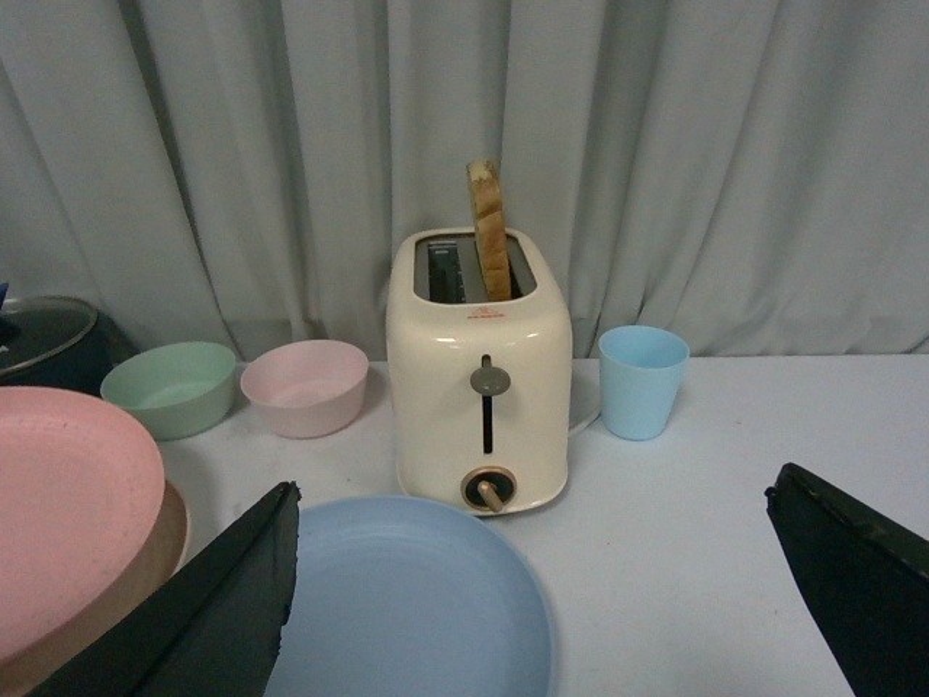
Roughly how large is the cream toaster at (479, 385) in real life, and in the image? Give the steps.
True size ≈ 19.3 cm
Opposite edges: (479, 265), (479, 514)
Size in the image = 514 - 265 = 249 px
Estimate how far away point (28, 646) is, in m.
0.285
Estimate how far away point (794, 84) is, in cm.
47.1
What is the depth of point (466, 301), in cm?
42.0
